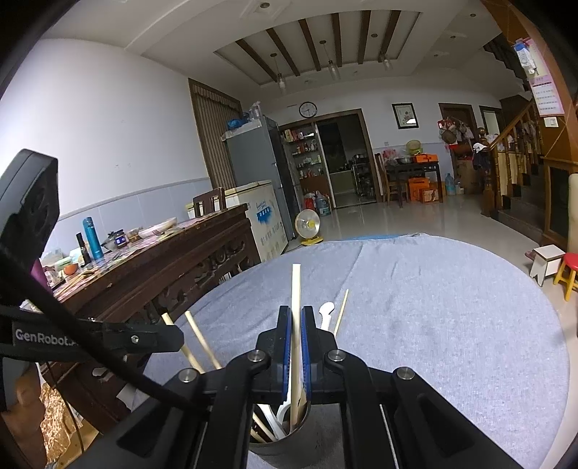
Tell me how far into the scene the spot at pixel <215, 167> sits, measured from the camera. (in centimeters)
approx. 250.1 cm
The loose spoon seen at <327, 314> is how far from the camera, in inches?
approx. 16.5 in
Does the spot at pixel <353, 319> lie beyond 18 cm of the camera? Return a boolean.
true
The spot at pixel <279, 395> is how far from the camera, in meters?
approx. 0.066 m
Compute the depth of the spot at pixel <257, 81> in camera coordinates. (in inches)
approx. 116.0 in
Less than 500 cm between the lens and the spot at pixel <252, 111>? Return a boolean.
true
